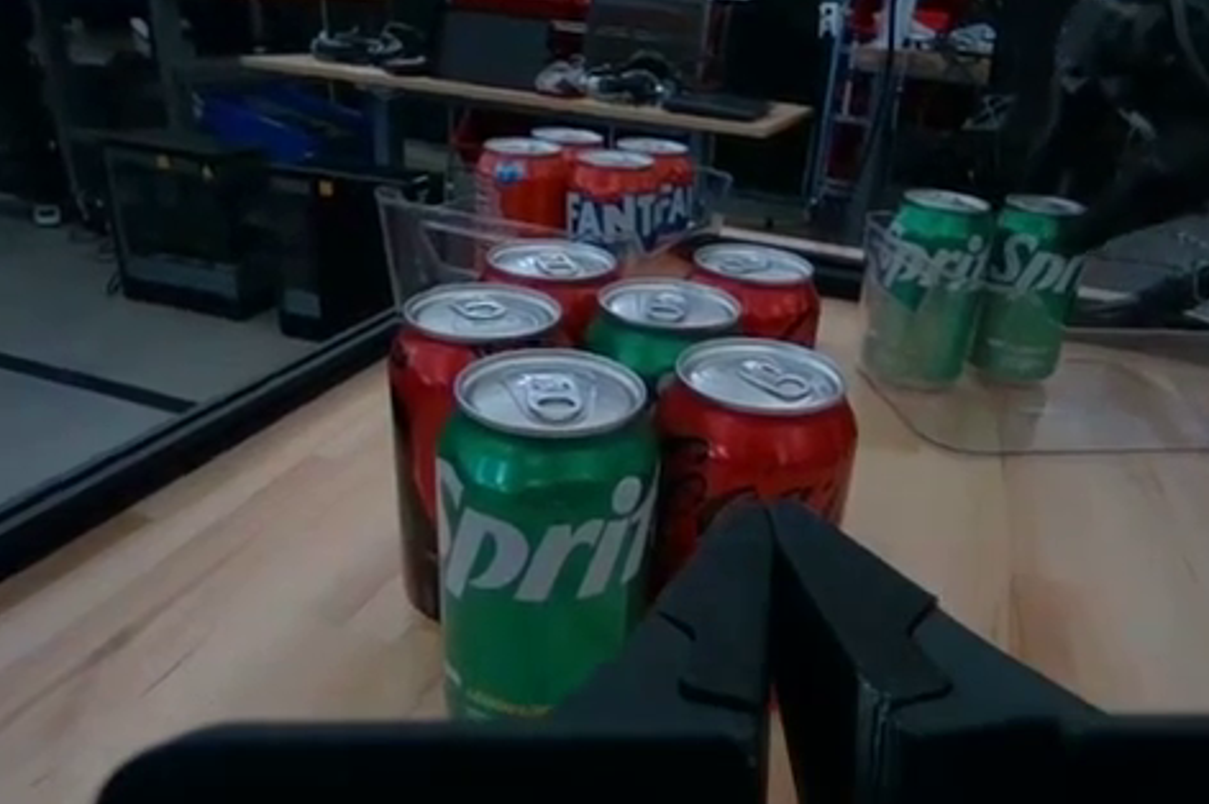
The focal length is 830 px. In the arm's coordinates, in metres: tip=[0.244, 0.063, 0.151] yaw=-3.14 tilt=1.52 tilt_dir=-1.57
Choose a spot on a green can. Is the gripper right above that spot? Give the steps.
Green can: at (541, 528)
Spot straight below the gripper: below the picture
Gap right in the picture ≈ -0.042 m
Gap up in the picture ≈ 0.098 m
Picture right, in the arm's axes = (cos(yaw), sin(yaw)) = (cos(-3.14), sin(-3.14)) = (-1.000, -0.002)
Picture up, in the arm's axes = (-sin(yaw), cos(yaw)) = (0.002, -1.000)
Move = gap right × picture right + gap up × picture up = -0.042 × (-1.000, -0.002) + 0.098 × (0.002, -1.000) = (0.042, -0.098) m
Goal = tip + move = (0.244, 0.063) + (0.042, -0.098) = (0.286, -0.035) m
Length of the move = √(0.042² + (-0.098)²) = 0.107 m
Lined up (within 0.02 m)? 0.107 ≥ 0.02, so no
